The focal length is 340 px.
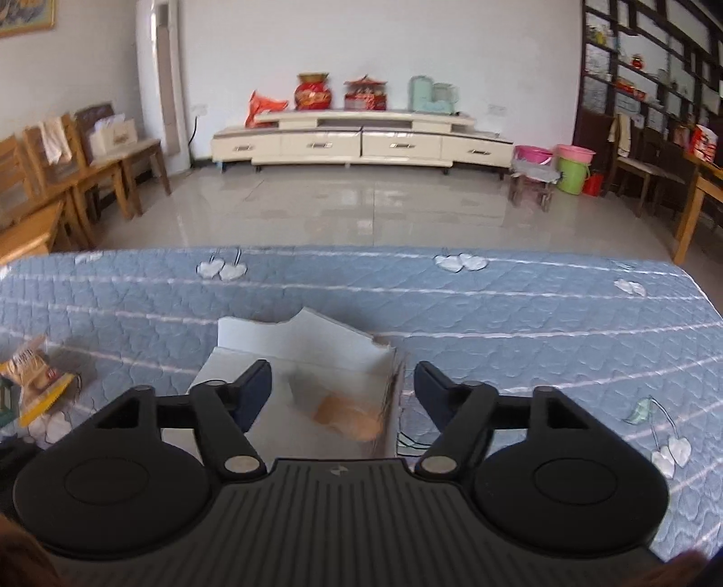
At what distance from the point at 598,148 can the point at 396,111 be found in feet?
6.227

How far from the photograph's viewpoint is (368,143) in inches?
87.91

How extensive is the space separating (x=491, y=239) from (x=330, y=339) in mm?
1517

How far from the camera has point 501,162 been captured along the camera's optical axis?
2.217 meters

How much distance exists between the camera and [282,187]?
214.3cm

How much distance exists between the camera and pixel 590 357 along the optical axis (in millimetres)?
257

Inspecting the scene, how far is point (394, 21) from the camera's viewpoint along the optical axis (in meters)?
1.886

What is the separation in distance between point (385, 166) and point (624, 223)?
192.0 cm

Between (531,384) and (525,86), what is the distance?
276.8cm

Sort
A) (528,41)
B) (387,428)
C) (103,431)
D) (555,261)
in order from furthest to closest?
(528,41), (555,261), (387,428), (103,431)

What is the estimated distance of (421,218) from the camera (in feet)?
5.673

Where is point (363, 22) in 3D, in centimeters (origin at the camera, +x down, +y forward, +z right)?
(-194.0, 191.2, 13.2)

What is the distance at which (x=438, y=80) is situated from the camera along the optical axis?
6.963 ft

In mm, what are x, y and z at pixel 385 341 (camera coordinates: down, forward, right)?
(49, 291, 35)

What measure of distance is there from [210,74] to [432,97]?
1774 millimetres

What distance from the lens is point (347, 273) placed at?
376 mm

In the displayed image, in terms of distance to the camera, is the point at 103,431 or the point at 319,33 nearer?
the point at 103,431

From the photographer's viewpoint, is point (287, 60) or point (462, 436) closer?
point (462, 436)

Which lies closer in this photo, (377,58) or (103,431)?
(103,431)

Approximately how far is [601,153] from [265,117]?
2885 millimetres

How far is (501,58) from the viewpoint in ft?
6.378

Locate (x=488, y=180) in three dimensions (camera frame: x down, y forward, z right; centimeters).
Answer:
(-78.9, 226.7, 107.5)

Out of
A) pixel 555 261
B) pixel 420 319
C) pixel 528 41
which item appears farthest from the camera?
pixel 528 41
